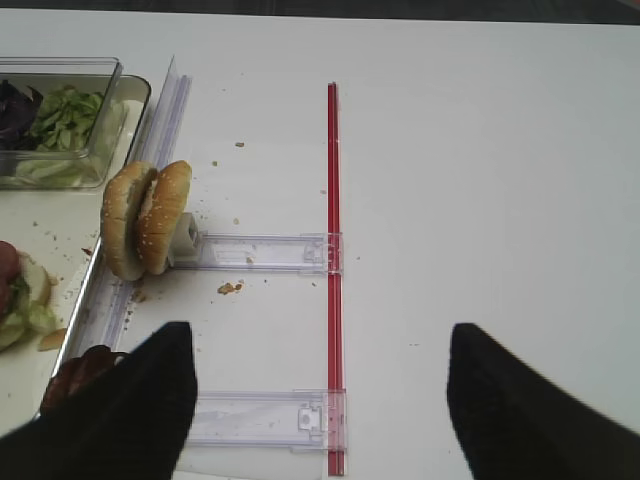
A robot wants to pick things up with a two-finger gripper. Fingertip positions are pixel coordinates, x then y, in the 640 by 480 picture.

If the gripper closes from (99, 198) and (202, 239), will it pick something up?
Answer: Yes

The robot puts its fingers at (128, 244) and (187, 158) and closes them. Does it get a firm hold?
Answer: No

